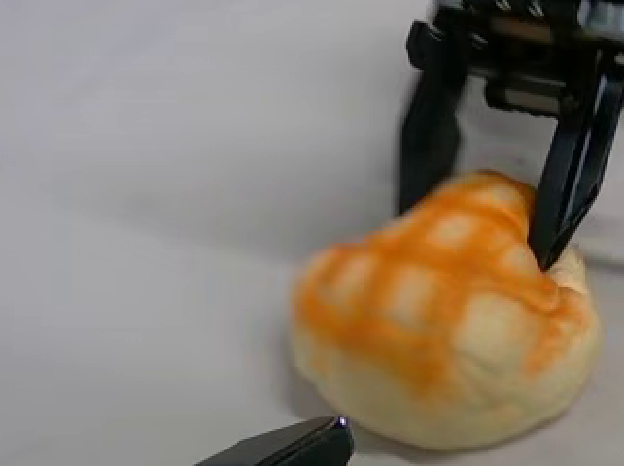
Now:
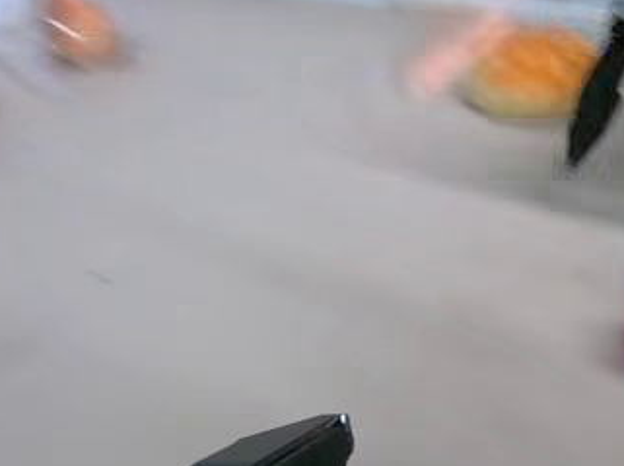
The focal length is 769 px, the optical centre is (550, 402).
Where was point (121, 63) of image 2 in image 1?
out of view
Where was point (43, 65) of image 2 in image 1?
out of view
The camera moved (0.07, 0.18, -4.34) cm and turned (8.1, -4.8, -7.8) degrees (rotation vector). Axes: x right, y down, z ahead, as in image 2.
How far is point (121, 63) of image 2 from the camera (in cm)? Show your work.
Match in image 1: out of view, so can't triangulate
Estimated depth ≈ 56.8 cm
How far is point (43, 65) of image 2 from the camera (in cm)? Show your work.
Match in image 1: out of view, so can't triangulate
Estimated depth ≈ 56.9 cm
